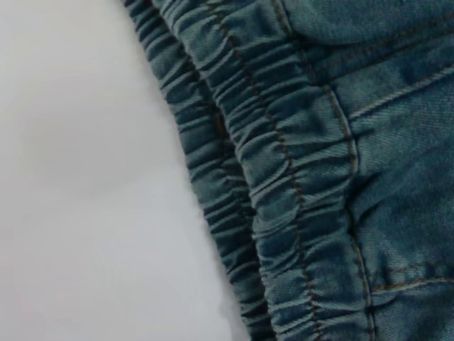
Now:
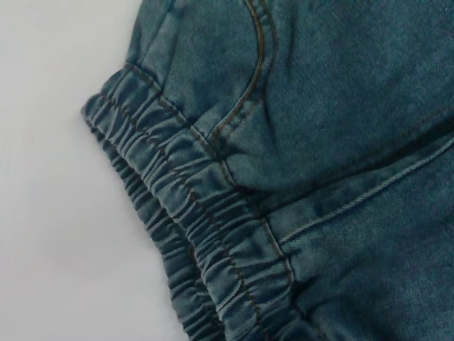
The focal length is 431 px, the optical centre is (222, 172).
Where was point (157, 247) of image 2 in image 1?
[173, 113]
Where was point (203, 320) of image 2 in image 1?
[230, 209]
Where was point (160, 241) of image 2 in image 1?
[178, 105]
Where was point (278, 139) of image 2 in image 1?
out of view
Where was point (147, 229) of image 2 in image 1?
[162, 87]
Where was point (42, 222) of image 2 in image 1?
[18, 67]
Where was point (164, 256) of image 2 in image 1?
[181, 126]
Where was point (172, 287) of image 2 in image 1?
[191, 167]
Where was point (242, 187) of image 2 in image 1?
[299, 35]
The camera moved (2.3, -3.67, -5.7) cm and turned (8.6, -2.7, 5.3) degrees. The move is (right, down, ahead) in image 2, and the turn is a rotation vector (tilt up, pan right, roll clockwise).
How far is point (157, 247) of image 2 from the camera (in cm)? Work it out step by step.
Same point in image 1: (173, 113)
Lens distortion: small
Corrected for the turn = (173, 113) rotated by (-8.6, 2.7, -5.3) degrees = (192, 182)
Parallax in y = 182 - 247 = -65 px
Pixels from centre = 182 - 172 = 10 px
Depth = (focal length · move down - pixels from centre · move ahead) / parallax = (431 · (-3.67) - 10 · (-5.7)) / (-65) = (-1581.77 - (-57)) / (-65) = -1524.77 / (-65) = 23.5 cm
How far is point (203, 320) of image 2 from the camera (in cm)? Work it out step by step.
Same point in image 1: (230, 209)
Lens distortion: small
Corrected for the turn = (230, 209) rotated by (-8.6, 2.7, -5.3) degrees = (257, 274)
Parallax in x = 257 - 203 = 54 px
Pixels from centre = 257 - 222 = 35 px
Depth = (focal length · move right - pixels from centre · move ahead) / parallax = (431 · 2.3 - 35 · (-5.7)) / 54 = (991.3 - (-199.5)) / 54 = 1190.8 / 54 = 22.1 cm
